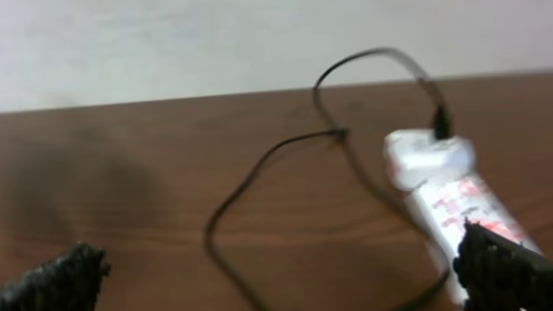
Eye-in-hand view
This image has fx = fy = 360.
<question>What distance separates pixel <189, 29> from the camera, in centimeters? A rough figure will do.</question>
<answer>56 centimeters or so.</answer>
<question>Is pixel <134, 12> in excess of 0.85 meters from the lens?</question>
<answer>no</answer>
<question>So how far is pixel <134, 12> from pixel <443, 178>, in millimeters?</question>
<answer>Somewhere around 498 millimeters.</answer>
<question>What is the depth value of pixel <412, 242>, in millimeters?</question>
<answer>Approximately 318 millimeters.</answer>
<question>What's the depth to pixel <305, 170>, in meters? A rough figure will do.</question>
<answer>That's 0.42 meters.</answer>
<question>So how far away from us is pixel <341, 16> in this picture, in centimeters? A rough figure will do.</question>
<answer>The depth is 54 centimeters.</answer>
